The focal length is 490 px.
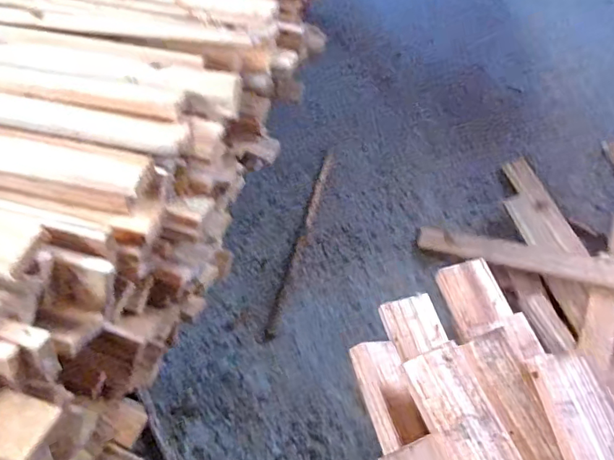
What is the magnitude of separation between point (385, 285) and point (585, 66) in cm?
92.0

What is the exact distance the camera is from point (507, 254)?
1.187 metres

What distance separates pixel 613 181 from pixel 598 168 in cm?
5.1

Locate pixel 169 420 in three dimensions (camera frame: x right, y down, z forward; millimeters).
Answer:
(-302, 417, 1061)

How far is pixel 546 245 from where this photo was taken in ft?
3.867

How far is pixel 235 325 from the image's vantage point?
1154 mm

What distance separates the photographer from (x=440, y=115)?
141.6 centimetres

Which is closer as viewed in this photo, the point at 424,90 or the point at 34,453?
the point at 34,453

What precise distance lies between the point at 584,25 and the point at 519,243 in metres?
0.849

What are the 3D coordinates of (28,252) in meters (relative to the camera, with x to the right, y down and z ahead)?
(-0.253, 0.020, 0.436)

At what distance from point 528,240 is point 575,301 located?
171mm

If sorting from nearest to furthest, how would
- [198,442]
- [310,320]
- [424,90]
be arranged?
1. [198,442]
2. [310,320]
3. [424,90]

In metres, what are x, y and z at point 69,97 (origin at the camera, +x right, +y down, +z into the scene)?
(-0.290, -0.162, 0.585)

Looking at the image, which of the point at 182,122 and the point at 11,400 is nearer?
the point at 11,400

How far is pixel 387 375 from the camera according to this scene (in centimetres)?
43.0

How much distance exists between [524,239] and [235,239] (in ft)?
2.336

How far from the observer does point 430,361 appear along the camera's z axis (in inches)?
15.81

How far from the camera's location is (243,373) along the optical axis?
3.649 feet

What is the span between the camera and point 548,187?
133.3 cm

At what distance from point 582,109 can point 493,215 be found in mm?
421

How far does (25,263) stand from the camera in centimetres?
43.1

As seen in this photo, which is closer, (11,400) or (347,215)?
(11,400)

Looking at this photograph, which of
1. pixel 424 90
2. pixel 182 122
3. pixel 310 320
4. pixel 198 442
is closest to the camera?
pixel 182 122
